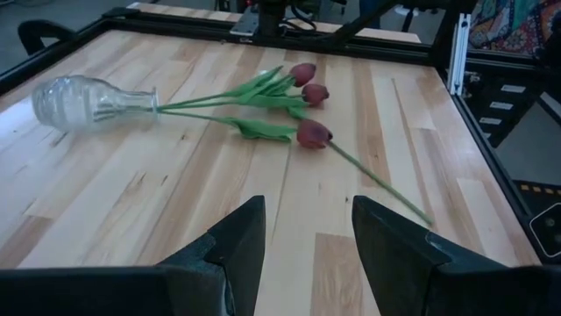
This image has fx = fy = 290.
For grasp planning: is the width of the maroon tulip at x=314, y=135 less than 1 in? no
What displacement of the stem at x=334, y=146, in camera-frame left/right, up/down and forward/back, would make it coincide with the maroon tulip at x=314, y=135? left by 1.2 in; up by 0.5 in; back by 0.8 in
